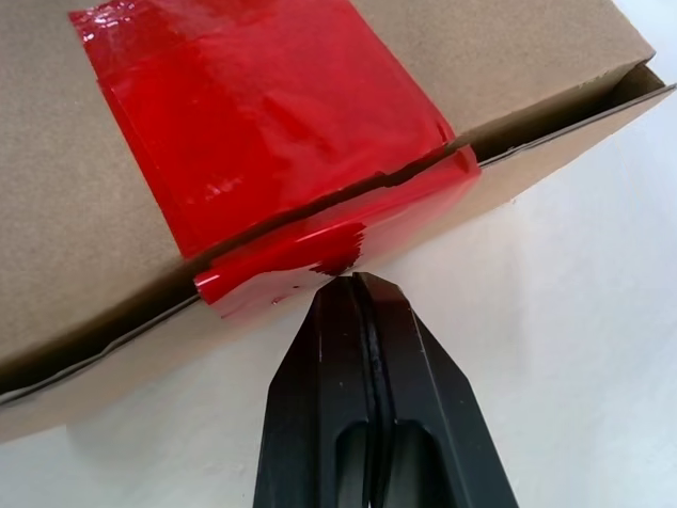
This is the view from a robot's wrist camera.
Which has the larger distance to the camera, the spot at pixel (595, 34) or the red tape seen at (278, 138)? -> My answer is the spot at pixel (595, 34).
